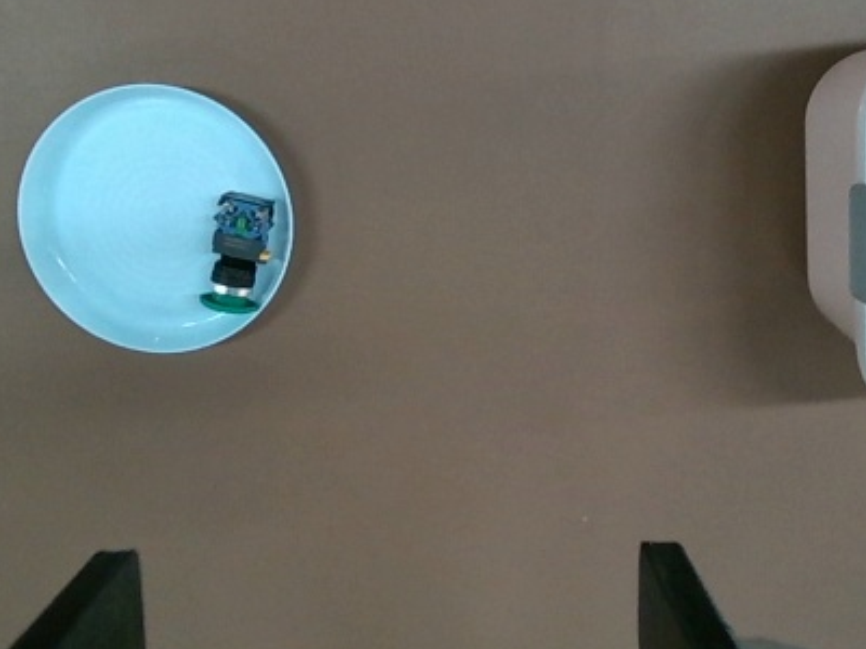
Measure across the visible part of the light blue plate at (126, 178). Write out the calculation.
True span ≈ 18.3 cm
Opposite edges: (154, 85), (154, 351)
Span in the image = 351 − 85 = 266 px
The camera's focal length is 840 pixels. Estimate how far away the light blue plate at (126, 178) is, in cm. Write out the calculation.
Depth = focal length × true span / span in the image = 840 × 18.3 / 266 = 57.8 cm
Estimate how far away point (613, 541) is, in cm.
63.8
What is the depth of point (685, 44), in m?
0.564
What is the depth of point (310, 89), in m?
0.565
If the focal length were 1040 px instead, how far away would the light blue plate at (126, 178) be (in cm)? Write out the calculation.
Depth = focal length × true span / span in the image = 1040 × 18.3 / 266 = 71.5 cm
